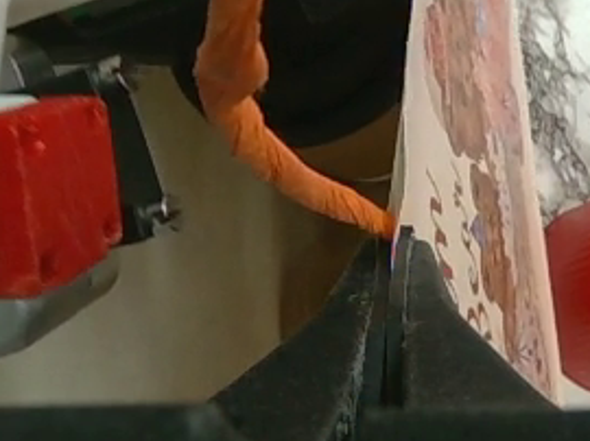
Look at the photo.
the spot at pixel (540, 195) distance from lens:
46.2 cm
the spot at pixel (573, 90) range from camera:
48.4 cm
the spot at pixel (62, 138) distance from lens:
9.6 cm
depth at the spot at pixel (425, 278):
12.5 cm
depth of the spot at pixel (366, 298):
11.7 cm
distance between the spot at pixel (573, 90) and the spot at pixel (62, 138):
43.6 cm
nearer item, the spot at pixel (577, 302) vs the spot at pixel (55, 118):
the spot at pixel (55, 118)
